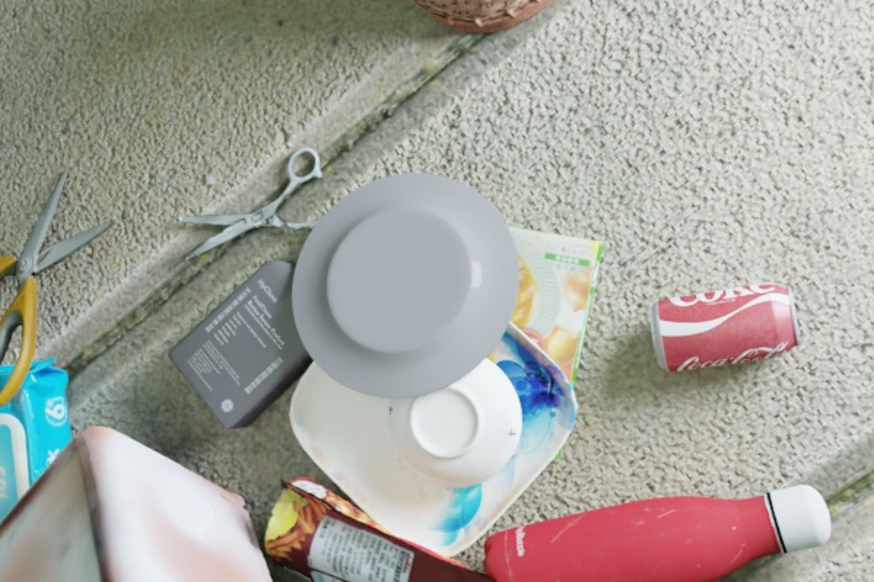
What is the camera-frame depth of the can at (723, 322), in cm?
95.7
